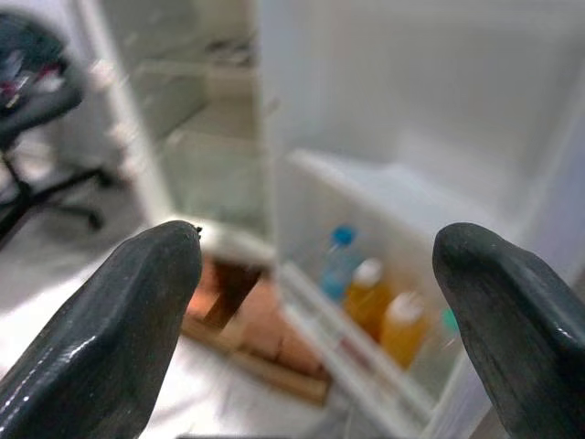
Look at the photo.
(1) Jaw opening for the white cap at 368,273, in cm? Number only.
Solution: 4.4
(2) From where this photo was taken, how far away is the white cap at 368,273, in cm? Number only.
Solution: 50.8
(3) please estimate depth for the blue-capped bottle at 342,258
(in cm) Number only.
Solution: 55.1
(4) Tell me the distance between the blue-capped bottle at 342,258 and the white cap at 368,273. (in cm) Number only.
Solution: 5.6
